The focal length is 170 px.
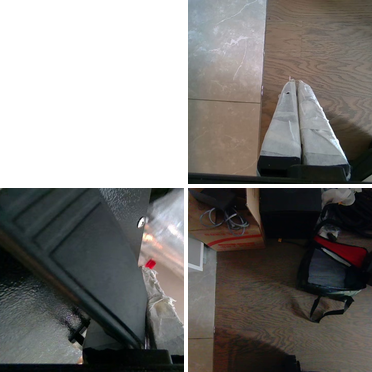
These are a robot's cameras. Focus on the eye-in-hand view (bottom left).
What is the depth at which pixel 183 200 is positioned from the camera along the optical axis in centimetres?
28.4

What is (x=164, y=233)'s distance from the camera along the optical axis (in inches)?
12.32

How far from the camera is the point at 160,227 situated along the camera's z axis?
304mm

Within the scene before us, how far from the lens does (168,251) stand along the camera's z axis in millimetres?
344

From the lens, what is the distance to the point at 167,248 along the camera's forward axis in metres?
0.339

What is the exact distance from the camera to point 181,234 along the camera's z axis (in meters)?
0.308

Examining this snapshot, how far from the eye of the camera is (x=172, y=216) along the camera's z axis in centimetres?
29.0
